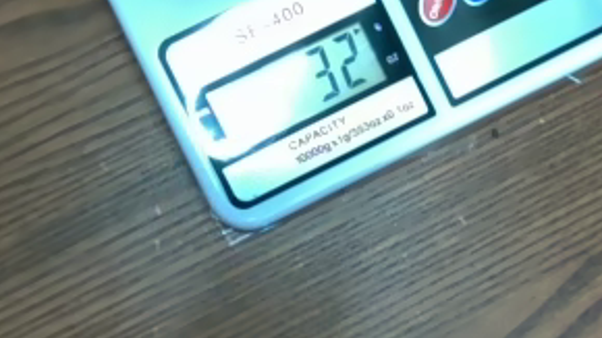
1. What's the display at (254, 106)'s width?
~20 mm
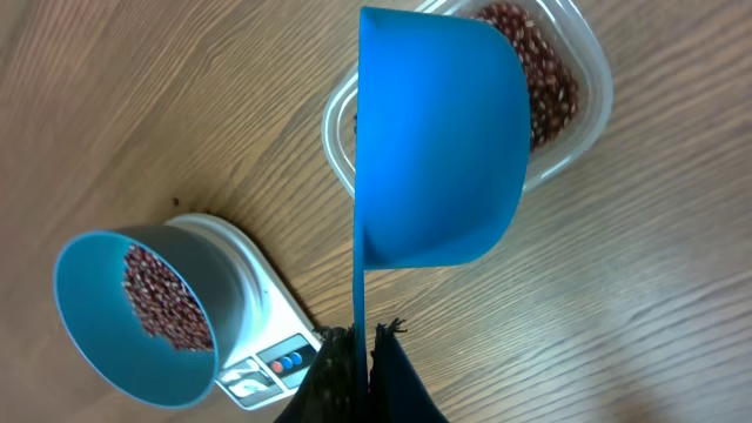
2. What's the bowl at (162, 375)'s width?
~165 mm
